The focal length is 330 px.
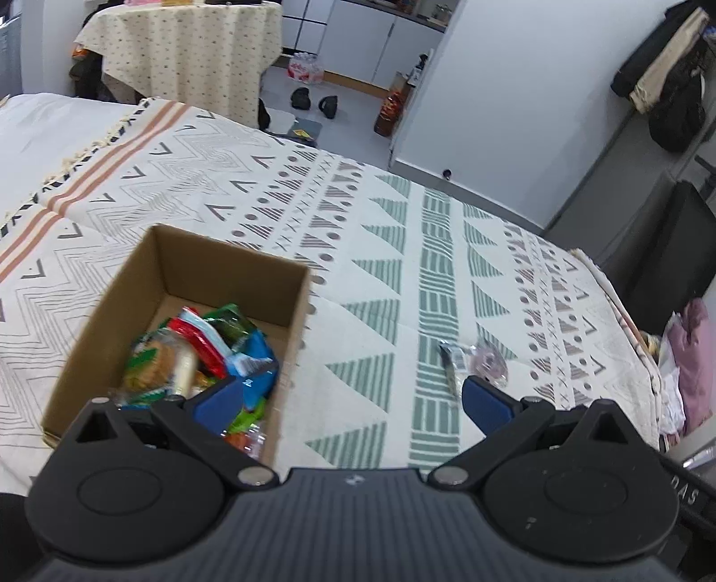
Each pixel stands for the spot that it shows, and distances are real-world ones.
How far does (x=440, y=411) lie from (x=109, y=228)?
47.2 centimetres

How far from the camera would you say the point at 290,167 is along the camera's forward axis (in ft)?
1.81

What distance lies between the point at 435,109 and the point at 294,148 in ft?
3.36

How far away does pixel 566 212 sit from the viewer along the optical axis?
1.44m

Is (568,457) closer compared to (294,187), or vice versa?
(568,457)

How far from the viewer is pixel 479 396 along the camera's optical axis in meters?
0.12

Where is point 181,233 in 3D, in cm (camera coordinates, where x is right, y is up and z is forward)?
(-14.6, 5.5, 25.3)

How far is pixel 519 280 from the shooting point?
525mm

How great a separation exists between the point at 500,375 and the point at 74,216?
0.60m

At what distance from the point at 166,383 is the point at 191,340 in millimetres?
41

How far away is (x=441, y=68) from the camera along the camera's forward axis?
1.13 meters

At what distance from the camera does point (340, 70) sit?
7.176 ft

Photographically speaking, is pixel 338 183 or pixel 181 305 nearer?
pixel 181 305

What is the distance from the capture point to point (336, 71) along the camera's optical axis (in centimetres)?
220.4

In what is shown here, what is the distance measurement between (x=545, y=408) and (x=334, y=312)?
0.30 m

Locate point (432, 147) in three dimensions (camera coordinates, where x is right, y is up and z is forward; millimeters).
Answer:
(379, 720, 1437)

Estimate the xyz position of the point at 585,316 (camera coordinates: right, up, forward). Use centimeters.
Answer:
(43.9, -3.3, 51.8)

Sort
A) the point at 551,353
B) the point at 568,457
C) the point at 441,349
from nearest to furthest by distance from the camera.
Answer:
1. the point at 568,457
2. the point at 441,349
3. the point at 551,353

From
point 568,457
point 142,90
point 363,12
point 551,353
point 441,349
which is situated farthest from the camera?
point 363,12

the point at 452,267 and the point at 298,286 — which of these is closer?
the point at 298,286

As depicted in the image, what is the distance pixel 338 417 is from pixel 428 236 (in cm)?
33.3

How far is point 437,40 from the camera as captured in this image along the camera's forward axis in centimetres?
184.8

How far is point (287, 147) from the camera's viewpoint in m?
0.58
